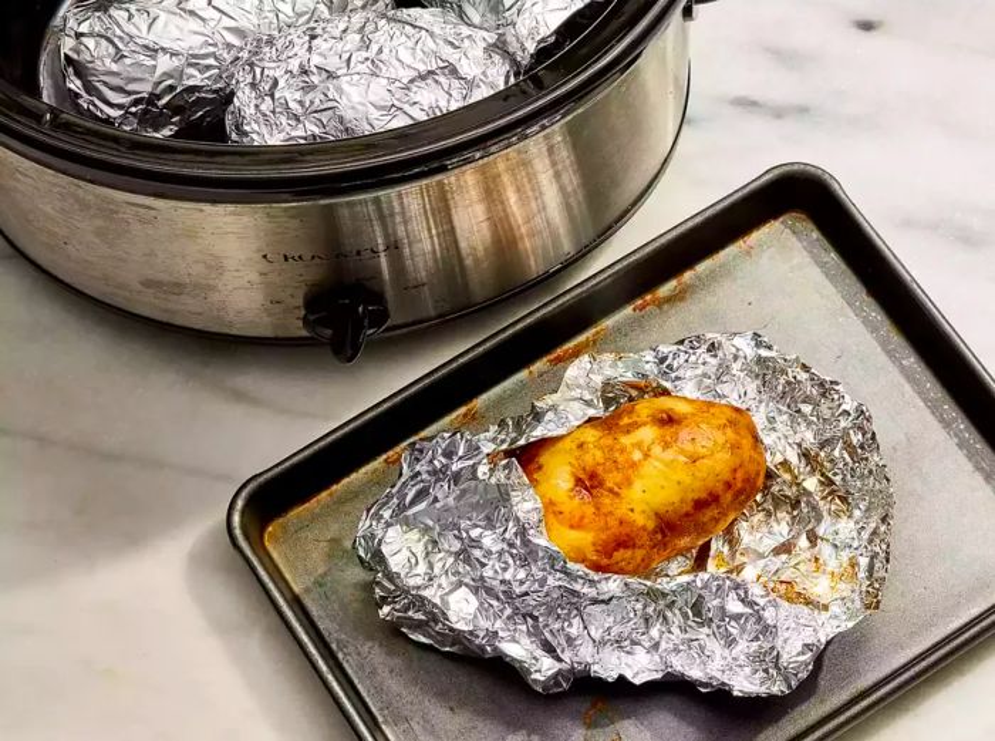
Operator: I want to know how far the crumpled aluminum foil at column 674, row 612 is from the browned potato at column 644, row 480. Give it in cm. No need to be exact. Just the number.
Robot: 6
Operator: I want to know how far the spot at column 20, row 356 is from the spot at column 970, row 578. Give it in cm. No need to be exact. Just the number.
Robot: 48
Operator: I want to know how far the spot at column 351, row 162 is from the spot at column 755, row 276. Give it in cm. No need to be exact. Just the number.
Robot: 27
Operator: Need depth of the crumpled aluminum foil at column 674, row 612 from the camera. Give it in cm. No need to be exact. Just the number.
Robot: 82
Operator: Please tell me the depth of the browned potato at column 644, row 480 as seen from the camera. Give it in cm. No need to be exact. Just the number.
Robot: 80
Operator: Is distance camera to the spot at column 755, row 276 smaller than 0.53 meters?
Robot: no
